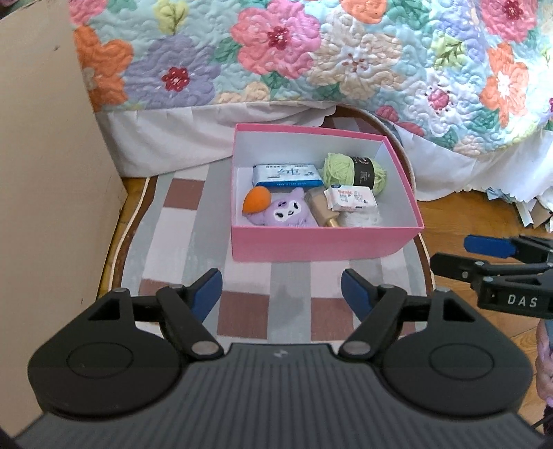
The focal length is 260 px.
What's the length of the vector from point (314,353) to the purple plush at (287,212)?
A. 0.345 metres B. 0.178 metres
A.
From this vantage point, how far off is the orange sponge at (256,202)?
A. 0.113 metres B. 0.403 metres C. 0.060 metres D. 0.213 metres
B.
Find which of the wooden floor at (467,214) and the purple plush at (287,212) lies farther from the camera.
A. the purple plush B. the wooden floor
B.
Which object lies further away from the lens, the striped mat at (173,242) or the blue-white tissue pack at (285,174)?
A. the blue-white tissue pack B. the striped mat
A.
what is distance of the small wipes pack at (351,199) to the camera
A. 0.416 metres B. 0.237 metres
A.
